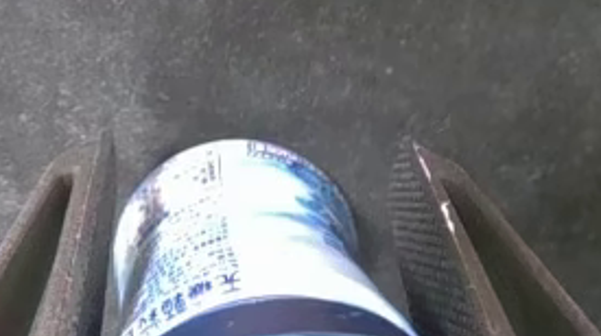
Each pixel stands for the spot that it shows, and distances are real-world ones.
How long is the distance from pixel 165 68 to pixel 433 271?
62 mm

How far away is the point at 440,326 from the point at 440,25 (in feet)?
0.19

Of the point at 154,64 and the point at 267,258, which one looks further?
the point at 154,64

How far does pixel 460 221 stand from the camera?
11.4 centimetres

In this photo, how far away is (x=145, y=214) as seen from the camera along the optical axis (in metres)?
0.12

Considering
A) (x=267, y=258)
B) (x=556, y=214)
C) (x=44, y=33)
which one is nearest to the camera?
(x=267, y=258)

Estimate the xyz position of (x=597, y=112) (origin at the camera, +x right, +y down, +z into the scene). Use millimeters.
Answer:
(56, -10, 145)

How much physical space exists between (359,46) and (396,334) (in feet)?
0.21

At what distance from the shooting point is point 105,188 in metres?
0.11

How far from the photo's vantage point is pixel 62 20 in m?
0.13

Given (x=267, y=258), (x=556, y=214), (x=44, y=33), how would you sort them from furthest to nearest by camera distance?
(x=556, y=214) > (x=44, y=33) > (x=267, y=258)

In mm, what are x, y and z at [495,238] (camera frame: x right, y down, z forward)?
(28, 10, 108)

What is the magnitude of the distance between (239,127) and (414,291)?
0.05 meters

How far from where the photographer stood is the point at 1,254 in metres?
0.10

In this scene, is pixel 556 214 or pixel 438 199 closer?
pixel 438 199

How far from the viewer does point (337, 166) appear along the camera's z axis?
14.4 cm

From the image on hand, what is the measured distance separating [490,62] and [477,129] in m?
0.01

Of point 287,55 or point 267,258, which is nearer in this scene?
point 267,258

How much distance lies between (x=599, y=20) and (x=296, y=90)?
0.06 metres

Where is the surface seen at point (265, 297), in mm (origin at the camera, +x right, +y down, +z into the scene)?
(-4, 16, 86)

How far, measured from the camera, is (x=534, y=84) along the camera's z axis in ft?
0.47

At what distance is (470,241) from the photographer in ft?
0.36

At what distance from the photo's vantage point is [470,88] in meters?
0.14
